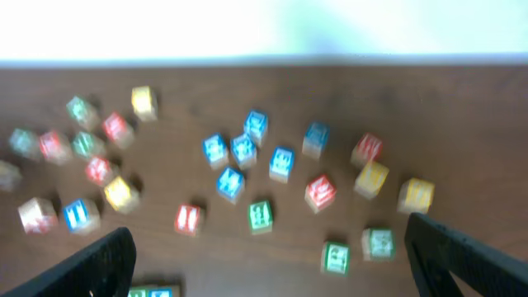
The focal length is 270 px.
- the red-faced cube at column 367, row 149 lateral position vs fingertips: right 6.0 inches
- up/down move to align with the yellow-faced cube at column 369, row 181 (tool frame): down 5.0 inches
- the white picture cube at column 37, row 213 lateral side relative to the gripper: left
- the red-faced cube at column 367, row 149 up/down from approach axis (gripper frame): down 3.7 inches
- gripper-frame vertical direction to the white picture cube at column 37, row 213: down
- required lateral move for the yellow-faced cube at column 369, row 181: right
